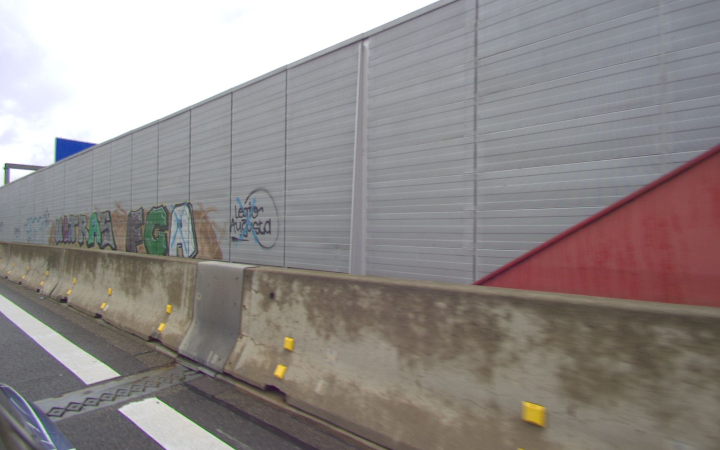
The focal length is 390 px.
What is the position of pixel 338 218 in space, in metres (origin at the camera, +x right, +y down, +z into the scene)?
(-0.38, -0.12, 6.97)

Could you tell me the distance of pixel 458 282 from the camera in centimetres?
546

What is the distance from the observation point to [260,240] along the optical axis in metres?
8.35

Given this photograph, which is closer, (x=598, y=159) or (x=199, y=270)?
(x=598, y=159)

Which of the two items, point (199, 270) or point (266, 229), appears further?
point (199, 270)

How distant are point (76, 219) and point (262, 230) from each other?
13369 mm

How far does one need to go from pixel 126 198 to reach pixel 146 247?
235cm

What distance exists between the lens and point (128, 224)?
13055mm

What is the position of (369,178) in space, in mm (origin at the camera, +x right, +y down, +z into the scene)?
(146, -741, 6540)

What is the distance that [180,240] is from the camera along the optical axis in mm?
10708

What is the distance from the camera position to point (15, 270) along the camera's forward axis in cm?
1083

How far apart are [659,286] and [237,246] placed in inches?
308

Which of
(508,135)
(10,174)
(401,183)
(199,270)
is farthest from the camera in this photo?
(10,174)

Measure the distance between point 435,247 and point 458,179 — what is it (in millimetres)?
989

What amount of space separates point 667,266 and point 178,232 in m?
10.7

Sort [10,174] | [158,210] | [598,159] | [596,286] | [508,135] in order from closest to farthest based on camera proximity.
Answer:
[596,286], [598,159], [508,135], [158,210], [10,174]

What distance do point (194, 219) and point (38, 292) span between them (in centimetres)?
361

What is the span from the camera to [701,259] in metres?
2.47

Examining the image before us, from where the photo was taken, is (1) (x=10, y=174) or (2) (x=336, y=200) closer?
(2) (x=336, y=200)

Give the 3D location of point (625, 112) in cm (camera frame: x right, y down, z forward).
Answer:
(282, -117, 429)

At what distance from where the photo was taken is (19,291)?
30.4 ft

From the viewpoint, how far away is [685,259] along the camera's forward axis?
255 centimetres

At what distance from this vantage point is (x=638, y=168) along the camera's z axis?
4207 millimetres
